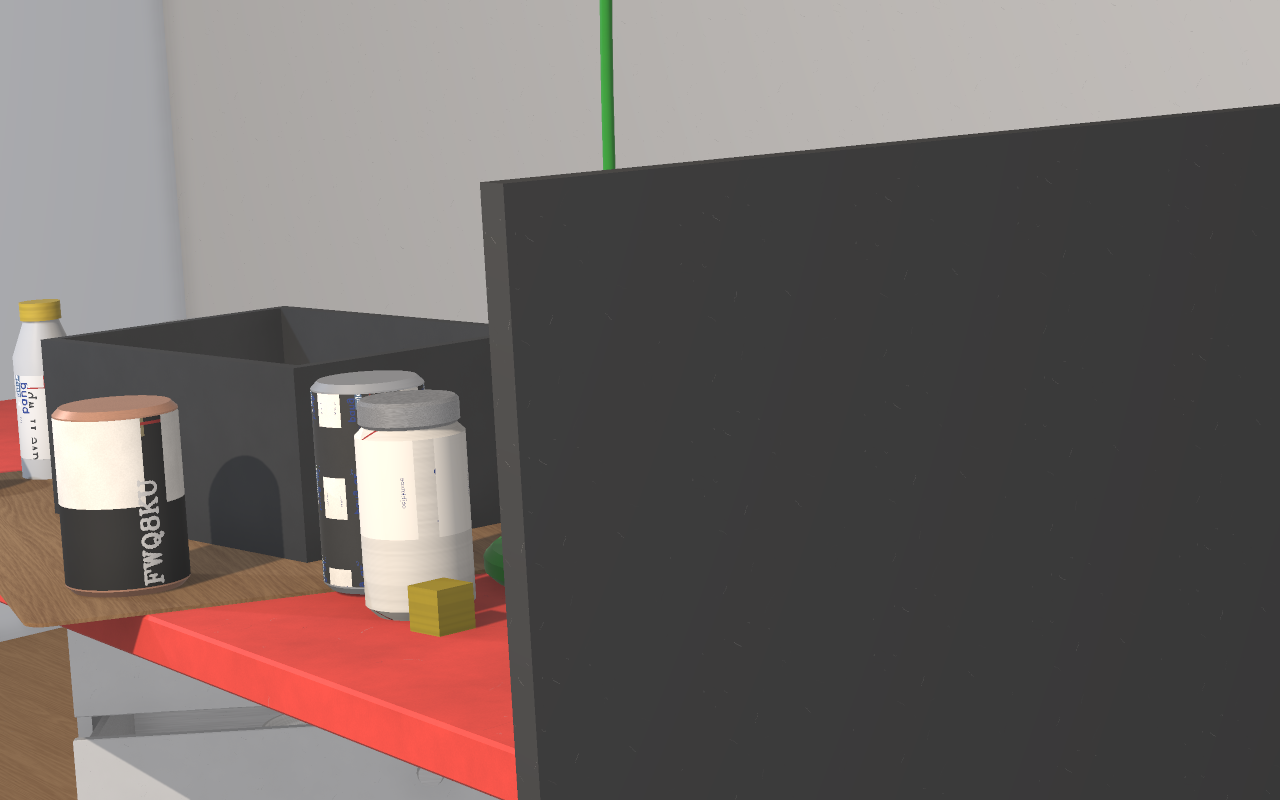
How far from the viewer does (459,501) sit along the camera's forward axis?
1665 millimetres

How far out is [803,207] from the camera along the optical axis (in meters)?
1.394

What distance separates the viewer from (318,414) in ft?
5.671

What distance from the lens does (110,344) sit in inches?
78.52

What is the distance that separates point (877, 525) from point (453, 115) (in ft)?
12.721

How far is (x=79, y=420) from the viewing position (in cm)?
174.8

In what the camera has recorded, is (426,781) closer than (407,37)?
Yes

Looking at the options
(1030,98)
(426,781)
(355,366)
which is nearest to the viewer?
(355,366)

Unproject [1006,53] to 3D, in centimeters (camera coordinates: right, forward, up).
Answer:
(53.7, 441.2, 50.8)

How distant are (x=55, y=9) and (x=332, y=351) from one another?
3642 millimetres

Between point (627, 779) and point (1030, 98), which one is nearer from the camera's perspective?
point (627, 779)

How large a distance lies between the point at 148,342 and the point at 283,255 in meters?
3.554

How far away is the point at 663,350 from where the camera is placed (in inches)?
53.46

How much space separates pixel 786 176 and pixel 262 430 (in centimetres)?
56.9

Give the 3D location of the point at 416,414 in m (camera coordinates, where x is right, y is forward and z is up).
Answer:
(-0.122, 1.647, -0.008)

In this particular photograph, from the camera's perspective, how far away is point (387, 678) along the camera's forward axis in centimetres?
153.3

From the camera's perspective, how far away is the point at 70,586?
177.5 cm
